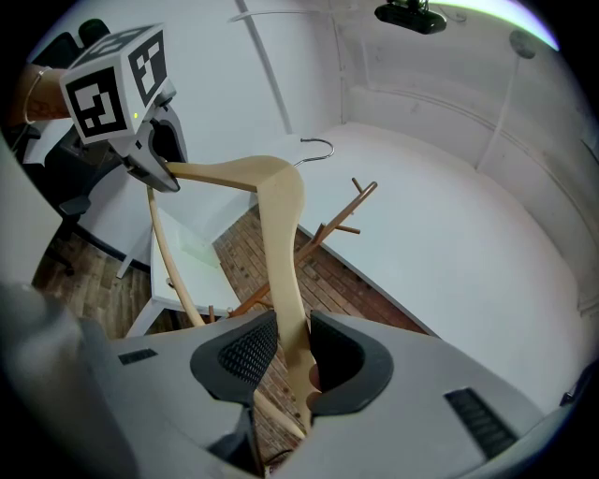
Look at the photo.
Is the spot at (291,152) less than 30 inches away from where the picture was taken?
nope
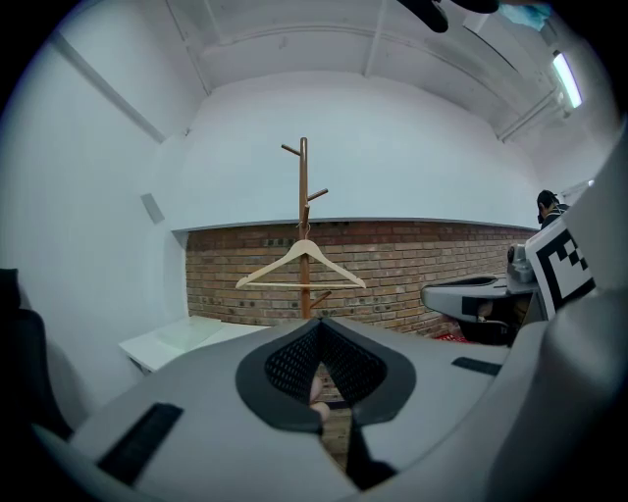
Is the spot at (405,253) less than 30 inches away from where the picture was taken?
nope
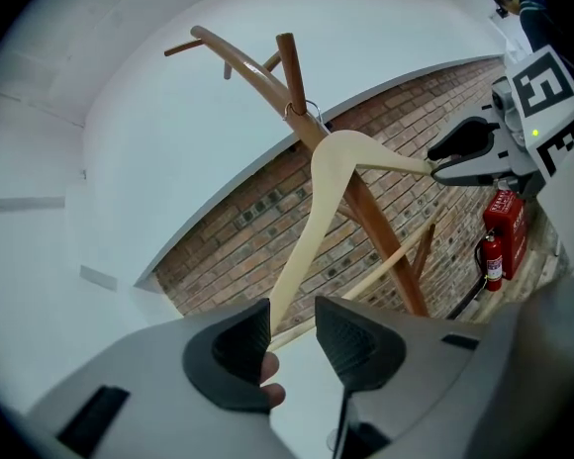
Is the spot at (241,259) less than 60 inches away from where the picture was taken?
yep
